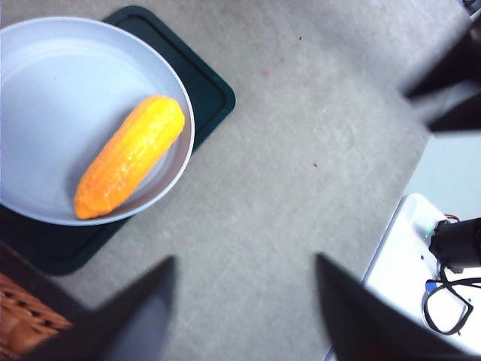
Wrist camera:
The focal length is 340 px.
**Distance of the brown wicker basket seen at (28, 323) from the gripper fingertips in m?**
About 0.195m from the brown wicker basket.

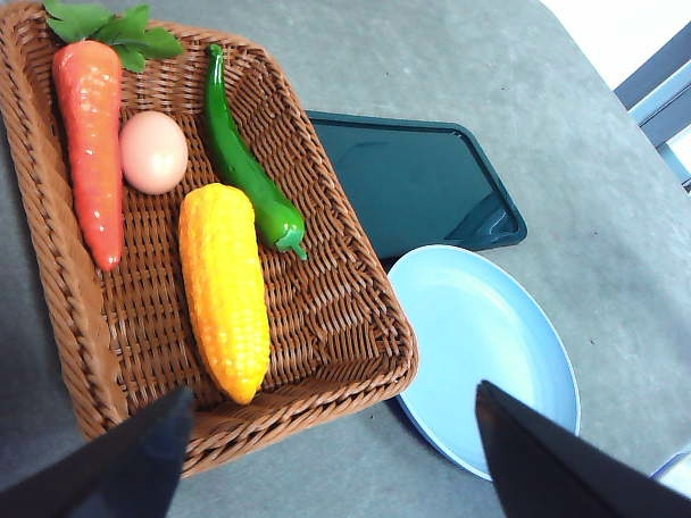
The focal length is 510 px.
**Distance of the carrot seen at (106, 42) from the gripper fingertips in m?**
About 0.312m from the carrot seen at (106, 42).

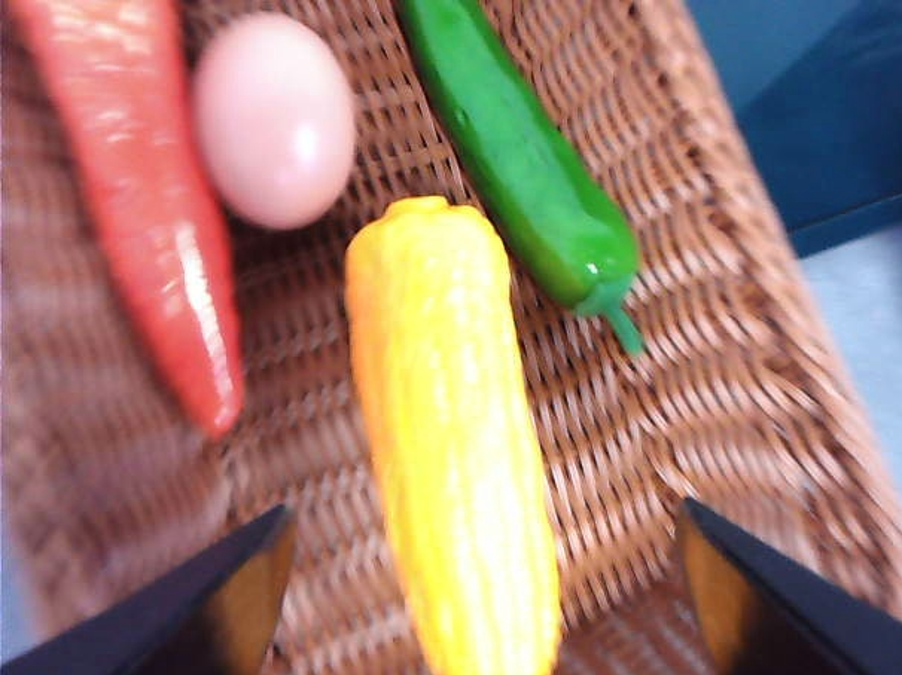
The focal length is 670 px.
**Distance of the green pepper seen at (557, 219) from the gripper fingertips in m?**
About 0.098m from the green pepper.

